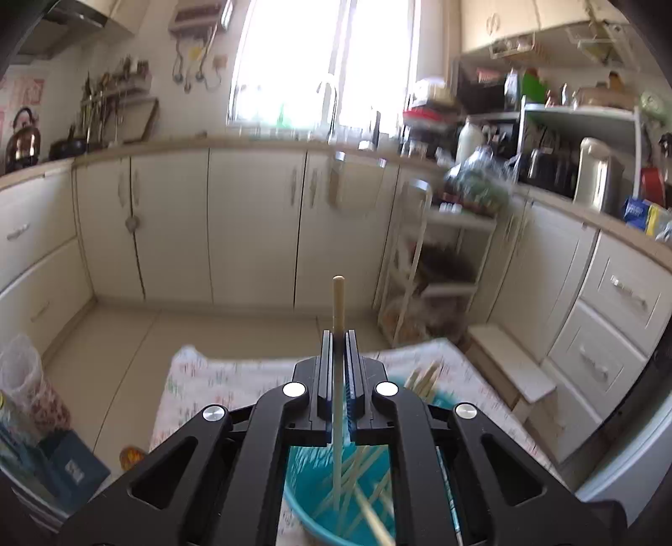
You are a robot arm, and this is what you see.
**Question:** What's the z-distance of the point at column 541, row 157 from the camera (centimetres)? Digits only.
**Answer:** 74

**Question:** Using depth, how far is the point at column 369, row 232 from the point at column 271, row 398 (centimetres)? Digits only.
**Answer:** 101

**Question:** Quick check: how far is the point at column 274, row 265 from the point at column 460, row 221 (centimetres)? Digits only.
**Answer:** 73

